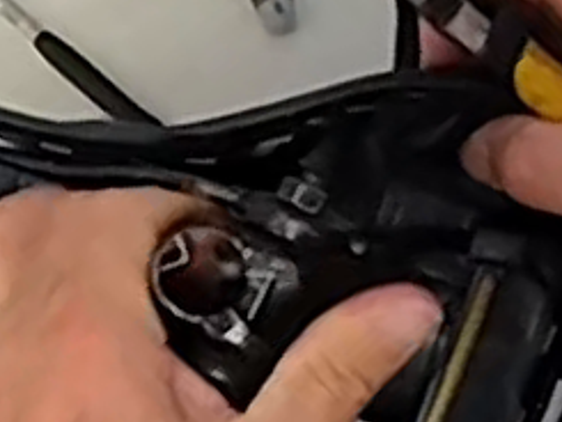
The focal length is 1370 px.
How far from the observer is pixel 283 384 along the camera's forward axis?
346mm

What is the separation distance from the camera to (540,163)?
1.220 ft

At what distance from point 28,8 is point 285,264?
86.3 centimetres

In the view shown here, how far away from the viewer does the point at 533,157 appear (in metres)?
0.374

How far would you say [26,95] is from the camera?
115.2cm

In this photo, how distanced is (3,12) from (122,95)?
0.409 ft

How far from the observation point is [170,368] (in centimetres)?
34.9

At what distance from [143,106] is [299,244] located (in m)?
0.800

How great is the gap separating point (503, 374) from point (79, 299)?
0.152 metres

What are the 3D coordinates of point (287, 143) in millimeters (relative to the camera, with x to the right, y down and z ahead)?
(2, -20, 398)

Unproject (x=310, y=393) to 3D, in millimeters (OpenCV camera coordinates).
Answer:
(8, 46, 345)

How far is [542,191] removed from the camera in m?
0.376

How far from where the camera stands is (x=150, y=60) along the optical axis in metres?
1.161

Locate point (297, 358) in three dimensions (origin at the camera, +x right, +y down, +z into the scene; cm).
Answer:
(0.4, 3.8, 34.8)

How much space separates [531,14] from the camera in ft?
1.276

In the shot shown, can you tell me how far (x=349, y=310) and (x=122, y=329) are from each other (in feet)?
0.189

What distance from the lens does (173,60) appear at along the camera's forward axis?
1162 millimetres

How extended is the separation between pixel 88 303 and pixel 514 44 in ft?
0.437
